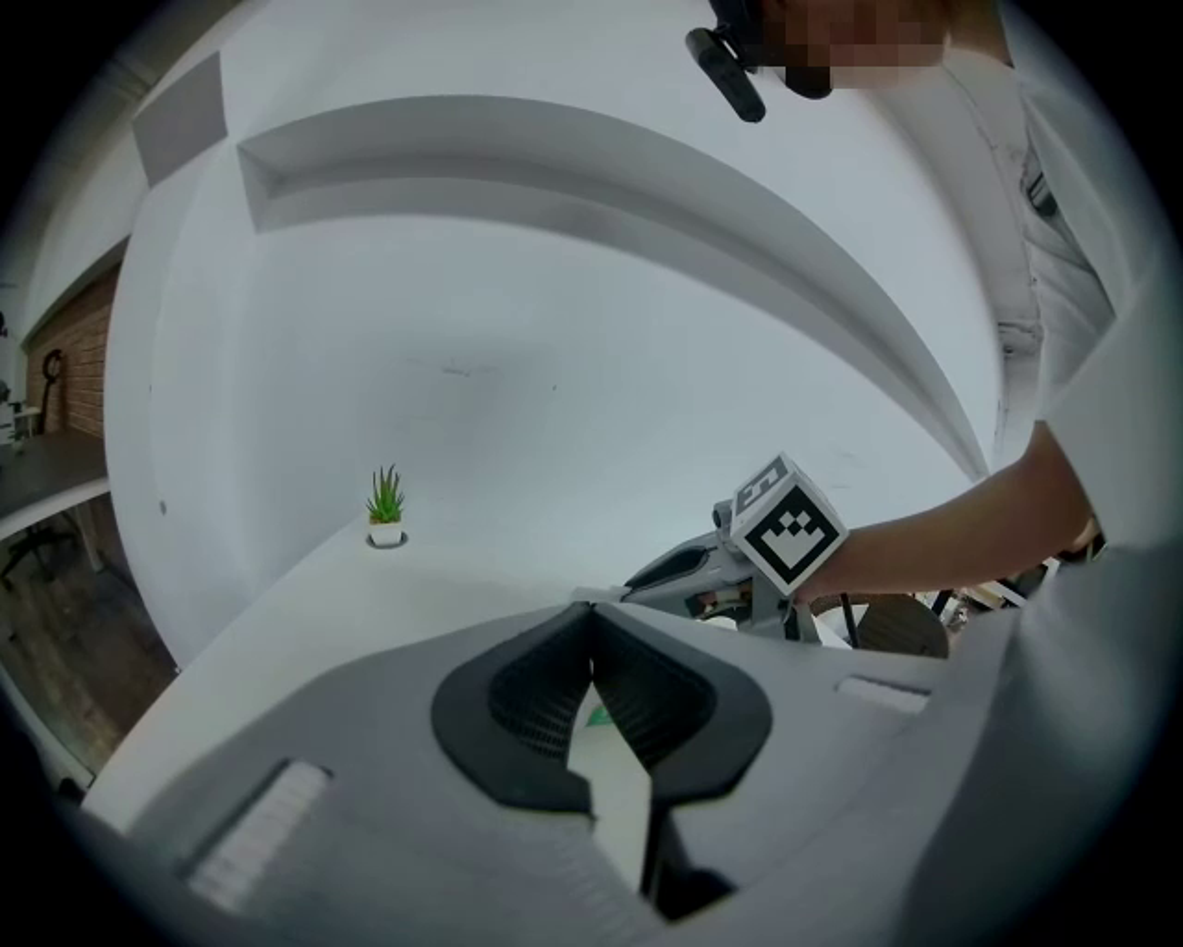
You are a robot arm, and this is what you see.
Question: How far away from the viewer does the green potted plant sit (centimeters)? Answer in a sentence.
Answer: The depth of the green potted plant is 37.4 cm.

